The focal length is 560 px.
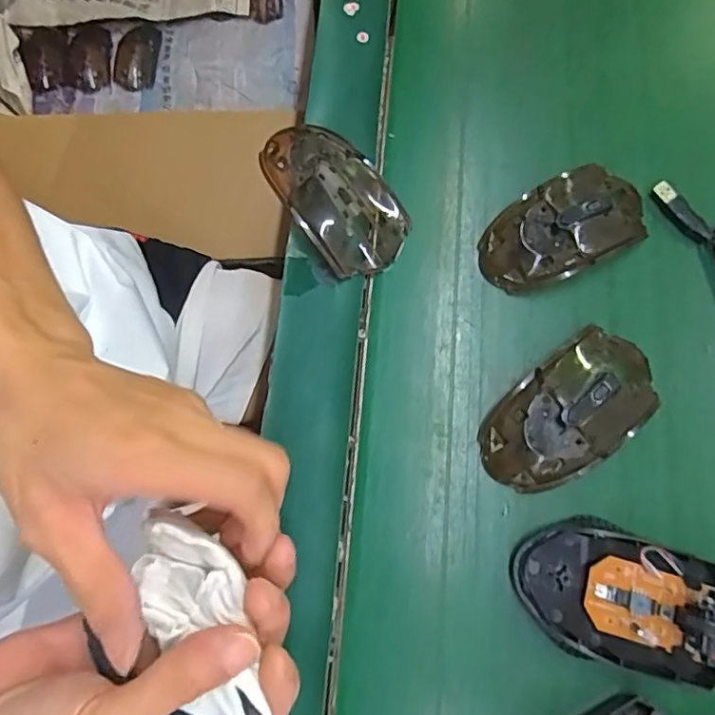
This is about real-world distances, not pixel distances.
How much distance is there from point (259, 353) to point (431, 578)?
0.293 metres

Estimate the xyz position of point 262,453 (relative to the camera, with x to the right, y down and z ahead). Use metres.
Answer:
(-0.041, 0.040, 0.259)

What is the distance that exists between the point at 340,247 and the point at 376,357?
69 millimetres

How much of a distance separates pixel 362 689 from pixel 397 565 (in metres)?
0.061

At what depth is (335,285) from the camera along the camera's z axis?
1.139ft

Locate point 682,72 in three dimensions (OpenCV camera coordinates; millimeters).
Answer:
(235, -206, 373)

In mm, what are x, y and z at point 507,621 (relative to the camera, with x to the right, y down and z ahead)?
(80, 136, 318)

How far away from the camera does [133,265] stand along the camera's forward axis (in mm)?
517

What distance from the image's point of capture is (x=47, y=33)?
79.1cm

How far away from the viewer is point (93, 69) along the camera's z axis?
2.561ft

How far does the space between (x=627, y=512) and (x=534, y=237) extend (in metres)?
0.164

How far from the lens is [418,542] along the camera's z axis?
0.324 meters

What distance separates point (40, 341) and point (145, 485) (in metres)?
0.090

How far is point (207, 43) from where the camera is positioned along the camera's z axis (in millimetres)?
808

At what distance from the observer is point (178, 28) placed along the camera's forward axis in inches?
31.79

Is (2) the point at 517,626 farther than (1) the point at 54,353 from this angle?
Yes

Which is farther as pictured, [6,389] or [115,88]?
[115,88]

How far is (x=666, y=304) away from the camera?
342mm

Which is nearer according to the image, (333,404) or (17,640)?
(17,640)

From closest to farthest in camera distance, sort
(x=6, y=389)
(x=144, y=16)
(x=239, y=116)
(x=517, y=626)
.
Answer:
(x=6, y=389) < (x=517, y=626) < (x=239, y=116) < (x=144, y=16)

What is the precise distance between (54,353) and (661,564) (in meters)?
0.324

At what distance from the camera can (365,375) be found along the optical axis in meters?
0.339

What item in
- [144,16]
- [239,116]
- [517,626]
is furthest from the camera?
[144,16]
